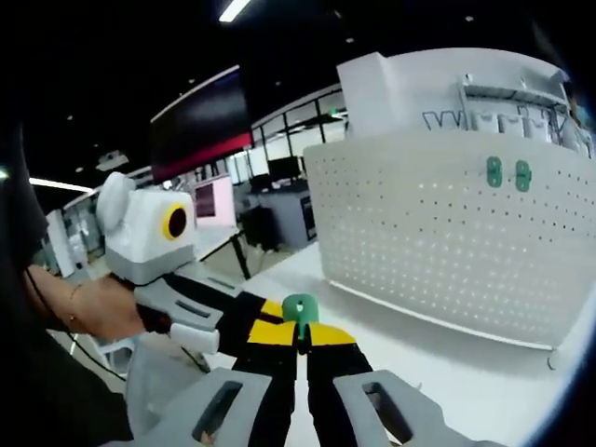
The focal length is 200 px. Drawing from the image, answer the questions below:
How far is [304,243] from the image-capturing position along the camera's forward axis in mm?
2528

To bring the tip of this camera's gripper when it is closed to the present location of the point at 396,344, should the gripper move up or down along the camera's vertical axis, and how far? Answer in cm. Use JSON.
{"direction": "down", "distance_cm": 16.7}

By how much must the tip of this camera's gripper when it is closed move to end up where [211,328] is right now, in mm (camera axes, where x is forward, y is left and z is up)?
(-27, 66, -4)

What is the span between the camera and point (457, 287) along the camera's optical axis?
0.267 meters

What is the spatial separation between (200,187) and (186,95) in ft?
1.525

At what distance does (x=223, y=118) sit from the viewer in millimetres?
588

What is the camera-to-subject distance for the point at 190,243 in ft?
0.505

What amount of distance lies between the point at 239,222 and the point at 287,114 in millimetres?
2984

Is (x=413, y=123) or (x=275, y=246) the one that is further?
(x=275, y=246)

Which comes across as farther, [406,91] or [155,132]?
[406,91]

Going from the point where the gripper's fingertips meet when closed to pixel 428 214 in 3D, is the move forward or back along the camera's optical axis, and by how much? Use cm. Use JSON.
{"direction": "forward", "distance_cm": 15.2}

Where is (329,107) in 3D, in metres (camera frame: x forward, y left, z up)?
(3.354, -0.550, 2.455)

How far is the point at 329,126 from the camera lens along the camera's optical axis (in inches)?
139.36

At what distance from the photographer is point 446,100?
1.545 m

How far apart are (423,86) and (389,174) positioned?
266.2 centimetres

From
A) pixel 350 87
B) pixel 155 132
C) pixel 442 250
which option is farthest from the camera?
pixel 350 87

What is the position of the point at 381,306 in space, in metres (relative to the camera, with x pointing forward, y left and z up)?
(0.418, -0.190, -0.181)

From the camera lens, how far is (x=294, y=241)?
8.688 feet

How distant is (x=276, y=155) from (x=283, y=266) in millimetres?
4755

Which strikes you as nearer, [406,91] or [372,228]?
[372,228]

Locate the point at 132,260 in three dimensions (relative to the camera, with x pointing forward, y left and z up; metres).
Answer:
(0.091, 0.108, -0.019)

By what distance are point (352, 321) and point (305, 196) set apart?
2069 mm

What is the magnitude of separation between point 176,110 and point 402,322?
1073 millimetres

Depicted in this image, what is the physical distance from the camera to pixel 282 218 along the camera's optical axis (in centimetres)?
264.3

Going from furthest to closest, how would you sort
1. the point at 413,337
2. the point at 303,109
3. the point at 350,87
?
the point at 303,109
the point at 350,87
the point at 413,337

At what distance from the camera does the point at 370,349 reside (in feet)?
1.037

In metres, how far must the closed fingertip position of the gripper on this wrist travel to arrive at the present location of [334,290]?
0.413
